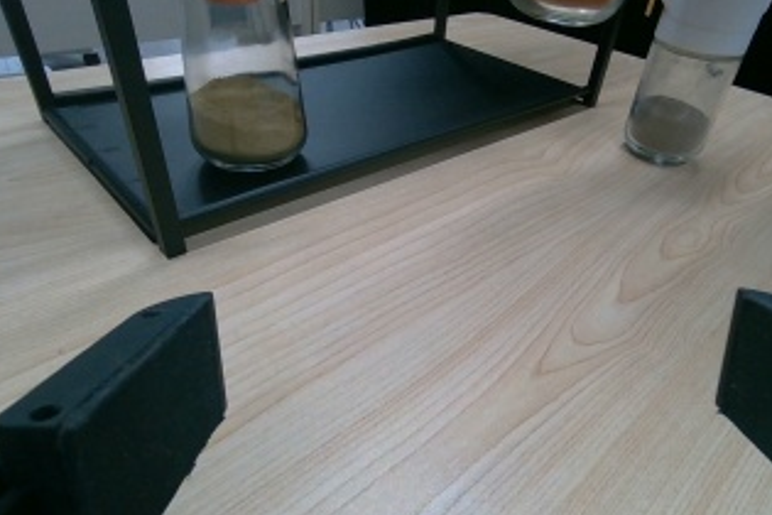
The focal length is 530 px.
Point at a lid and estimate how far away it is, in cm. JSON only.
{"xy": [711, 13], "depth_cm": 33.0}
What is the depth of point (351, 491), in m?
0.171
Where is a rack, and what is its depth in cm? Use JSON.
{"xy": [138, 141], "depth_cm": 22.8}
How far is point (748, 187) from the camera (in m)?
0.388
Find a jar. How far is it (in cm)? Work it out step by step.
Pixel: (238, 45)
Endpoints: (187, 82), (297, 70)
Span in the image = sqrt((297 - 187)^2 + (82 - 70)^2) = 111 px
Physical span ≈ 5.9 cm
Depth = focal length * physical span / span in the image = 530 * 5.9 / 111 = 28.2 cm
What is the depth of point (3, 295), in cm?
22.7
